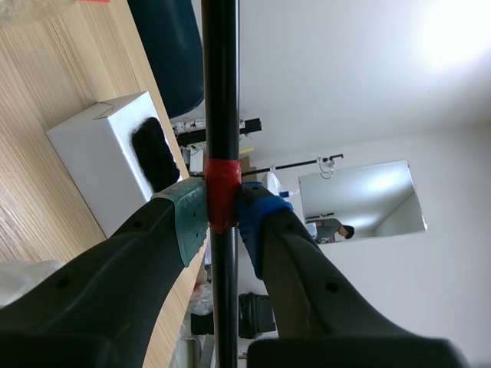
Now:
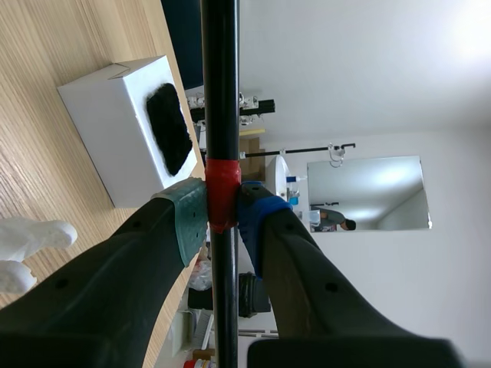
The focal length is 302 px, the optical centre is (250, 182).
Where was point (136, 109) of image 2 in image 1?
[122, 145]
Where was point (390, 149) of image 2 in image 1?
[378, 156]
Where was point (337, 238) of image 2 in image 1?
[336, 248]
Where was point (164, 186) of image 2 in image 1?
hidden
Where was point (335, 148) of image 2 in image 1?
[324, 160]
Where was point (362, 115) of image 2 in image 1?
[347, 125]
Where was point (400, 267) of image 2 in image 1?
[401, 273]
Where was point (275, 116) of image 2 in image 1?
[262, 134]
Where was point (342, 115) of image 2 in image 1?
[328, 127]
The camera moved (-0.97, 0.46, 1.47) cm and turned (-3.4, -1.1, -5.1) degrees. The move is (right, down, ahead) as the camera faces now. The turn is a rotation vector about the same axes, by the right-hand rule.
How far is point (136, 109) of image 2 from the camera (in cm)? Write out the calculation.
Match in image 1: (122, 145)
Lens distortion: small
Without the rotation = (122, 145) rotated by (3.4, 1.1, 5.1) degrees = (132, 116)
Parallax in y = 116 − 109 = 7 px, too small to triangulate
Depth by eye ≈ 29.6 cm
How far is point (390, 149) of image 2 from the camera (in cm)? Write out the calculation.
Match in image 1: (378, 156)
Lens distortion: small
Without the rotation = (378, 156) rotated by (3.4, 1.1, 5.1) degrees = (388, 150)
Parallax in x = 388 − 390 = -2 px, too small to triangulate
Depth by eye ≈ 265.9 cm
